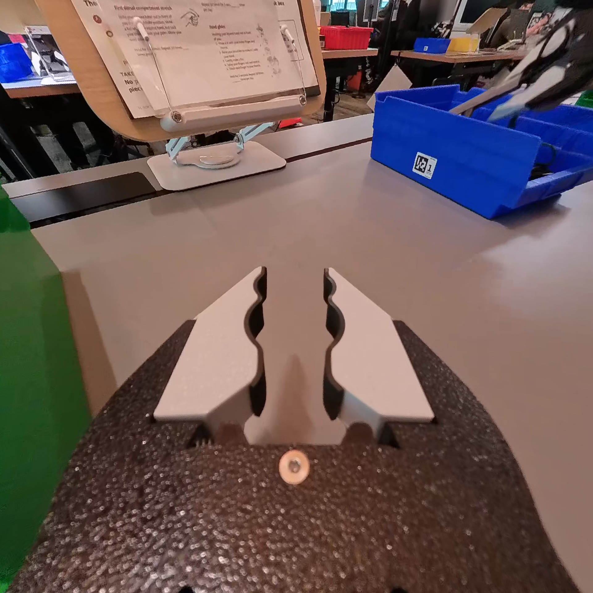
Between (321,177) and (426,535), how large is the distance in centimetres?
46.8

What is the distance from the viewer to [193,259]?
0.929 feet

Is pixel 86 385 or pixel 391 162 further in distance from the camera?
pixel 391 162

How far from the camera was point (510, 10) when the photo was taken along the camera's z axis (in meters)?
2.927

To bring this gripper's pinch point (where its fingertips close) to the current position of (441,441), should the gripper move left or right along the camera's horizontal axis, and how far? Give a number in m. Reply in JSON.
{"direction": "right", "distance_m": 0.034}

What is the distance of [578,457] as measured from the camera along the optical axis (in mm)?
157

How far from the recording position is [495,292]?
0.833ft

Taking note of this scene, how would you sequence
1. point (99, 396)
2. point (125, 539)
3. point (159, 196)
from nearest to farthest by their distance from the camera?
1. point (125, 539)
2. point (99, 396)
3. point (159, 196)

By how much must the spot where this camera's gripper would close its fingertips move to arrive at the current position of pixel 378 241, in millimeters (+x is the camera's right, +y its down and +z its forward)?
(103, -54, 158)

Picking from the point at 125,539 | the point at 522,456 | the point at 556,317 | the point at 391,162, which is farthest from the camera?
the point at 391,162

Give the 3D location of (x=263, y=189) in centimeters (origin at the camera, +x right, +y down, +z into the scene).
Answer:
(-5.4, -17.4, 40.4)

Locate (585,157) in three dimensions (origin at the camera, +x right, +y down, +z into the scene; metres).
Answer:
(0.431, -0.208, 0.371)

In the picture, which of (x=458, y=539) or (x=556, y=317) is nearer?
(x=458, y=539)

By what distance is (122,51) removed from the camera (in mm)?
262

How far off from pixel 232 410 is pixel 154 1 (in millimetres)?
427

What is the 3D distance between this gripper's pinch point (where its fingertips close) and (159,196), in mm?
344

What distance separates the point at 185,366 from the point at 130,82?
351 mm

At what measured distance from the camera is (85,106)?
1.176 metres

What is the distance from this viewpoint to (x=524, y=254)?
0.297m

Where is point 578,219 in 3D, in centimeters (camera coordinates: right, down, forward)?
(39.9, -10.9, 35.3)

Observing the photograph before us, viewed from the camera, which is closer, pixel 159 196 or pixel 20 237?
pixel 20 237

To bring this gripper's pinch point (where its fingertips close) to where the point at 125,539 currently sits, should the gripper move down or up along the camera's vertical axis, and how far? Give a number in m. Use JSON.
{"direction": "down", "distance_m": 0.054}

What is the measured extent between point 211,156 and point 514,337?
528mm

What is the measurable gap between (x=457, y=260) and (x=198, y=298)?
0.944 feet

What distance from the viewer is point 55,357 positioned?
0.163 meters

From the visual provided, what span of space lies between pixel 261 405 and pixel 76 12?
401mm

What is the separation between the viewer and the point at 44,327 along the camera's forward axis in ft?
0.547
